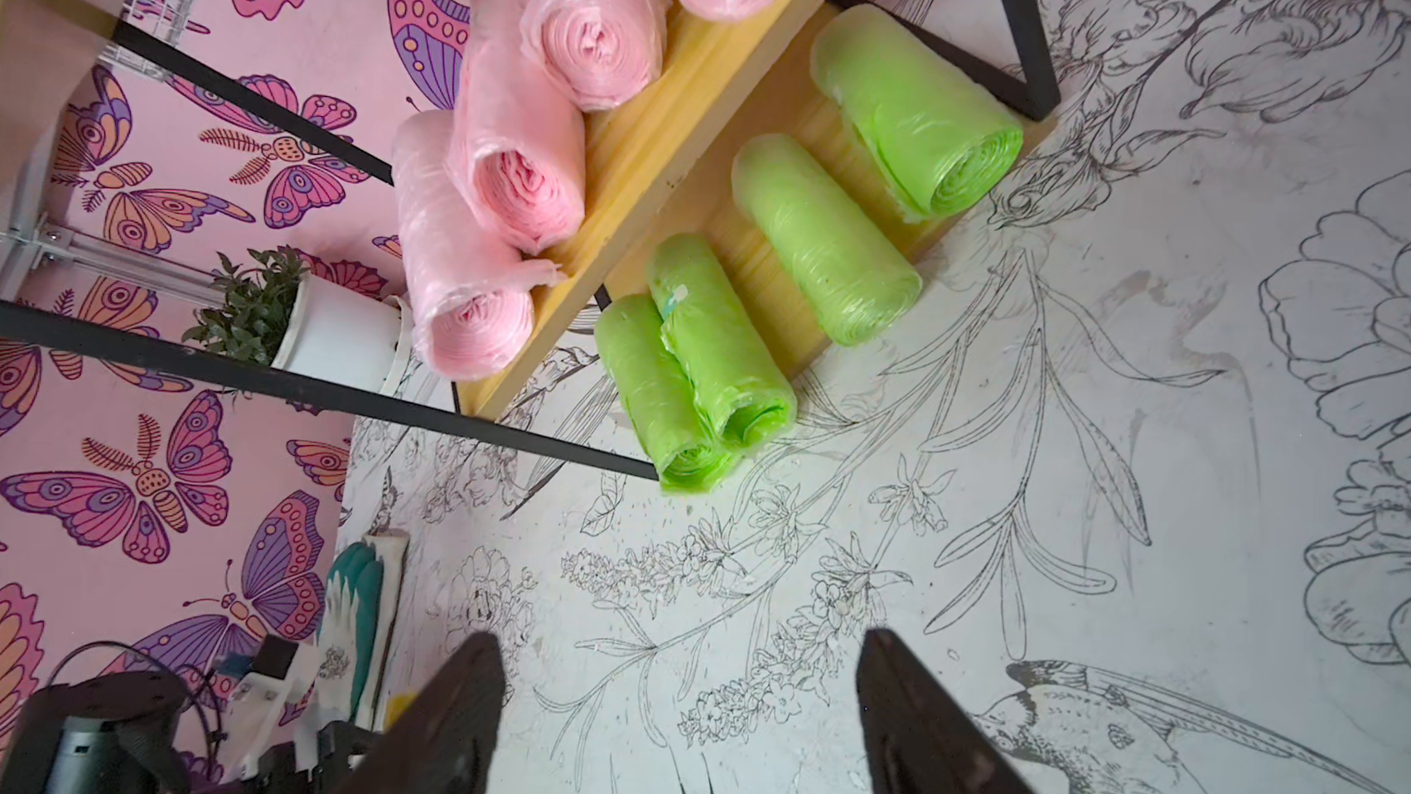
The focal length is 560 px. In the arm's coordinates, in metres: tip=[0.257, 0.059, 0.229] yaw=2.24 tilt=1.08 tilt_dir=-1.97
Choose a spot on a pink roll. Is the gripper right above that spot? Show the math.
Pink roll: pixel (517, 153)
Going straight down, the gripper lands at: (1019, 636)
Offset right in the picture: about -0.091 m
Offset up in the picture: about 0.161 m
Picture right, in the arm's axes = (cos(yaw), sin(yaw)) = (cos(2.24), sin(2.24)) = (-0.620, 0.784)
Picture up, in the arm's axes = (-sin(yaw), cos(yaw)) = (-0.784, -0.620)
Move = offset right * picture right + offset up * picture up = -0.091 * (-0.620, 0.784) + 0.161 * (-0.784, -0.620) = (-0.070, -0.171) m
Goal = tip + move = (0.257, 0.059) + (-0.070, -0.171) = (0.187, -0.112) m
Distance to move = sqrt((-0.070)^2 + (-0.171)^2) = 0.185 m
Lined up (within 0.02 m)? 0.185 >= 0.02, so no
